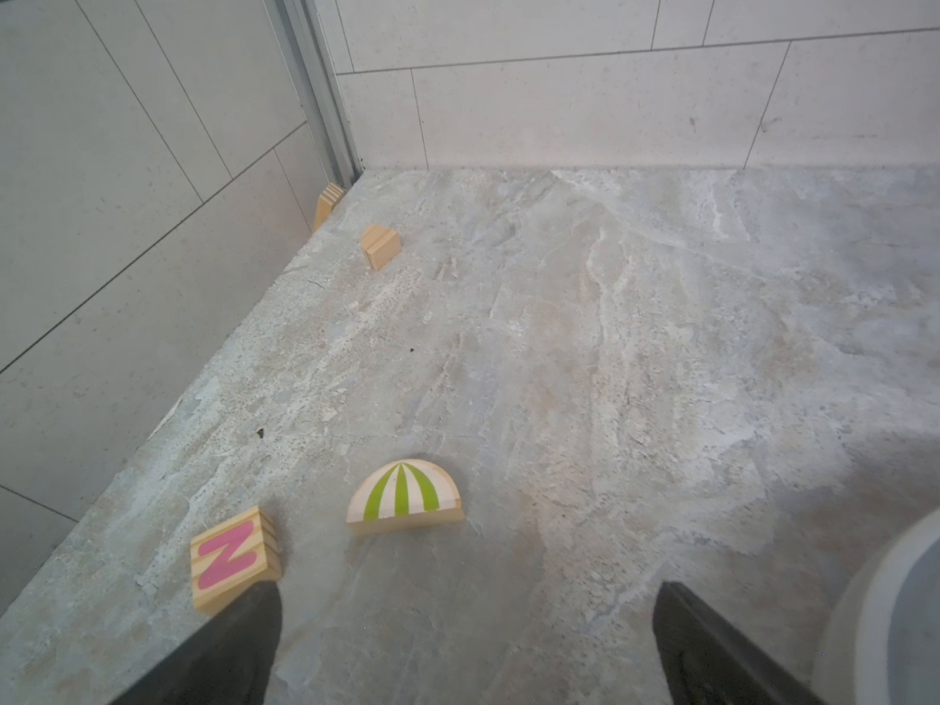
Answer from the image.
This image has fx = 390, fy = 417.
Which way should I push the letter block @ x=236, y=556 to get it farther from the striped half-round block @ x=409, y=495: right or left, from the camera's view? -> left
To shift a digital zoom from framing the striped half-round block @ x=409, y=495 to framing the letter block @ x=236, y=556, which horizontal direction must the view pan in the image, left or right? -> left
